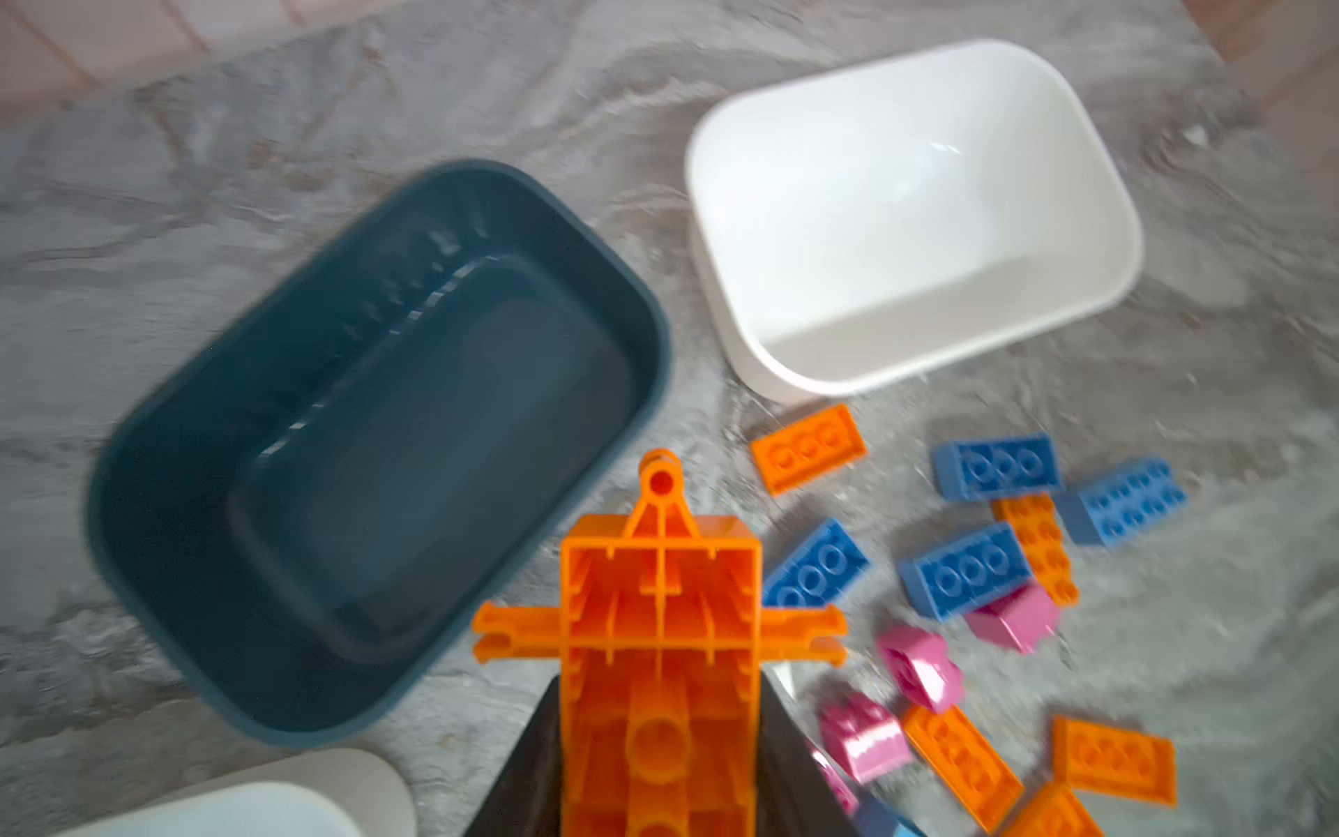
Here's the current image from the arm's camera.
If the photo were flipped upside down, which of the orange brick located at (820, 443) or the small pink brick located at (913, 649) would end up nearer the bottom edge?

The orange brick

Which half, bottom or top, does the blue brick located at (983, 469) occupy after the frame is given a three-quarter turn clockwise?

Top

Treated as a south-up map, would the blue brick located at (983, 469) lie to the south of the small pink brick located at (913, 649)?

Yes

